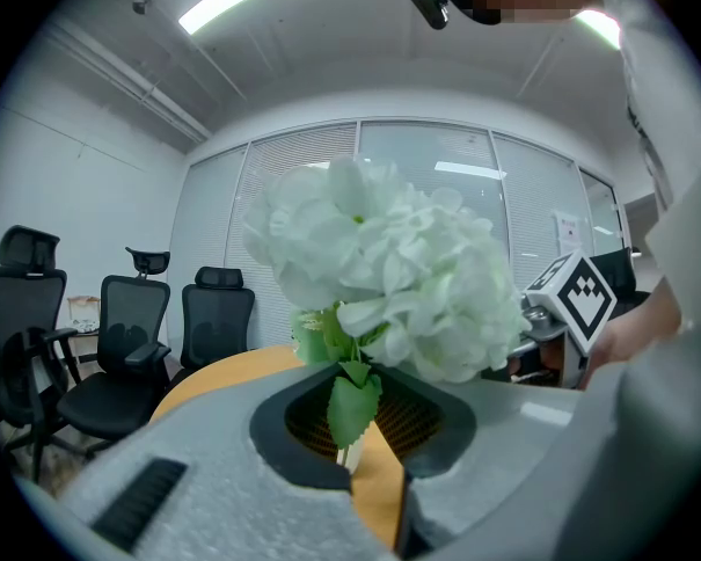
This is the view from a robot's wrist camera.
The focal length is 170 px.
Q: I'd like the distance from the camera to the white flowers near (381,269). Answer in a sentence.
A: The range from the camera to the white flowers near (381,269) is 88 millimetres.
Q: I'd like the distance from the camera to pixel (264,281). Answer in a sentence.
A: The range from the camera to pixel (264,281) is 1258 millimetres.
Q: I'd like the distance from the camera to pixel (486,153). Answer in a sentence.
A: The range from the camera to pixel (486,153) is 957 millimetres.
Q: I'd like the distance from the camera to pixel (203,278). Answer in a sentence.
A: The range from the camera to pixel (203,278) is 1067 millimetres.
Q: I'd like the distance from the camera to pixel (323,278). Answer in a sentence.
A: The range from the camera to pixel (323,278) is 94 millimetres.
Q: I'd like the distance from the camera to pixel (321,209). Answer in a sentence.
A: The range from the camera to pixel (321,209) is 91 millimetres.
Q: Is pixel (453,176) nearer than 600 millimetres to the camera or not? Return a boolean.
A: false
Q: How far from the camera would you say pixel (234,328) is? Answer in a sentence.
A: The depth of pixel (234,328) is 1095 millimetres.
